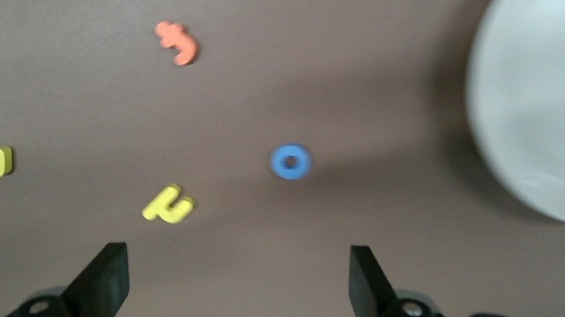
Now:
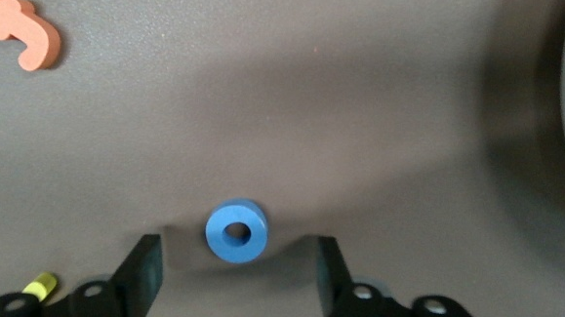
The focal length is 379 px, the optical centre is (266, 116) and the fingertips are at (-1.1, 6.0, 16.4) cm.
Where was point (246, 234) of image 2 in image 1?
[296, 162]
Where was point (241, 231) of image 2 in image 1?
[293, 160]
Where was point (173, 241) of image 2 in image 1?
[251, 166]
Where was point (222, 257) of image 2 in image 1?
[280, 175]
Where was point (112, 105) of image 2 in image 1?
[222, 87]
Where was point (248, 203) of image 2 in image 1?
[297, 146]
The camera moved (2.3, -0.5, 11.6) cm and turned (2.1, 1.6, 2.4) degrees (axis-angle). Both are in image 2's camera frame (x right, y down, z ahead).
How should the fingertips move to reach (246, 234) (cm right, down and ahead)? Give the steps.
Match in image 1: (296, 162)
Lens distortion: small
Without the rotation = (296, 162) rotated by (-2.1, -1.6, -2.4) degrees = (288, 175)
Parallax in y = 175 - 234 = -59 px
Pixels from centre = 175 - 116 = 59 px
Depth = (focal length × move down - pixels from centre × move ahead) / parallax = (379 × (-0.5) - 59 × 11.6) / (-59) = (-189.5 - 684.4) / (-59) = -873.9 / (-59) = 14.8 cm
Right of the camera = (x - centre x) × depth / focal length = (246 - 266) × 14.8 / 379 = -0.8 cm
Down from the camera = (y - centre y) × depth / focal length = (234 - 116) × 14.8 / 379 = 4.6 cm
Offset = (right, down, depth) - fingertips = (-0.8, 4.6, 14.8) - (-1.1, 6.0, 16.4) = (0.3, -1.4, -1.6) cm
Between the fingers? maybe
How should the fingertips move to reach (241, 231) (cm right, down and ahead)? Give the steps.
Match in image 1: (293, 160)
Lens distortion: small
Without the rotation = (293, 160) rotated by (-2.1, -1.6, -2.4) degrees = (285, 173)
Parallax in y = 173 - 231 = -58 px
Pixels from centre = 173 - 116 = 57 px
Depth = (focal length × move down - pixels from centre × move ahead) / parallax = (379 × (-0.5) - 57 × 11.6) / (-58) = (-189.5 - 661.2) / (-58) = -850.7 / (-58) = 14.7 cm
Right of the camera = (x - centre x) × depth / focal length = (241 - 266) × 14.7 / 379 = -1.0 cm
Down from the camera = (y - centre y) × depth / focal length = (231 - 116) × 14.7 / 379 = 4.5 cm
Offset = (right, down, depth) - fingertips = (-1.0, 4.5, 14.7) - (-1.1, 6.0, 16.4) = (0.1, -1.5, -1.7) cm
Between the fingers? maybe
